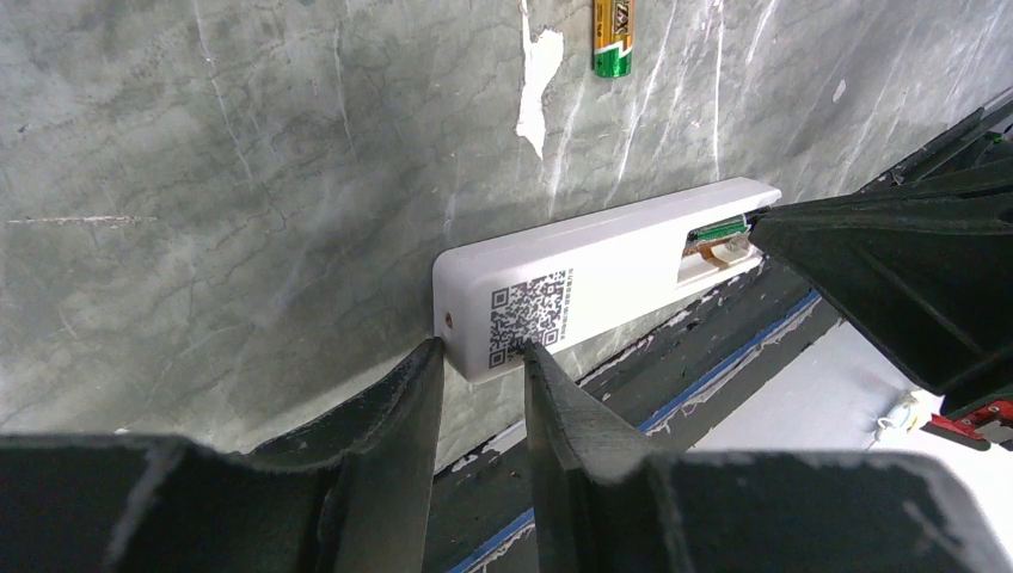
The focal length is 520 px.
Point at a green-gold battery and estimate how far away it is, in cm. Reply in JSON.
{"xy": [606, 68], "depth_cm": 14.1}
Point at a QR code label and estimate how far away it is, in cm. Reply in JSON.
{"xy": [529, 316], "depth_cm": 14.5}
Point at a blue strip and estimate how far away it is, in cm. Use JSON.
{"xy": [511, 528], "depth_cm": 23.4}
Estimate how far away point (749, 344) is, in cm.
30.1
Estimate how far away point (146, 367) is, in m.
0.113
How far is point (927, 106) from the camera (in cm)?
30.3
